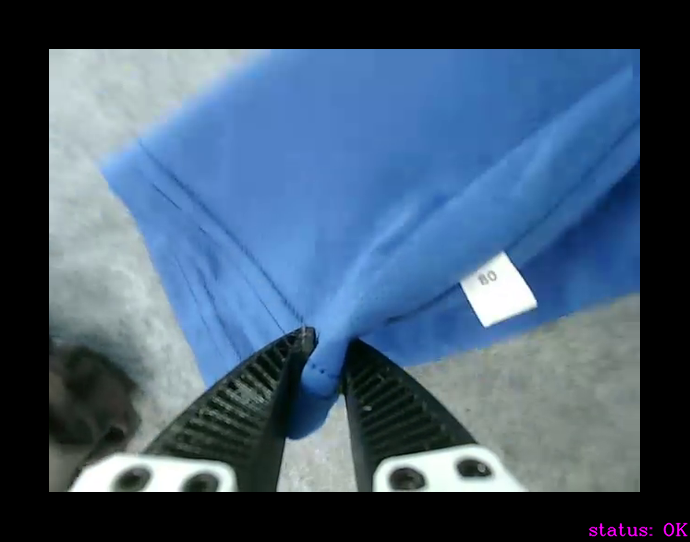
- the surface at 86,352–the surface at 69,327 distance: 2.8 cm
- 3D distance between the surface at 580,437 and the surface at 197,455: 15.8 cm
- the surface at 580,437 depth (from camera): 17.1 cm
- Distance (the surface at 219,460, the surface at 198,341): 10.4 cm
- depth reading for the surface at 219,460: 7.8 cm
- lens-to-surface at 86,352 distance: 17.0 cm
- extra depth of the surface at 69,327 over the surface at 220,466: 11.5 cm
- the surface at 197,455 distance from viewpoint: 7.9 cm
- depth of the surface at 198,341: 17.6 cm
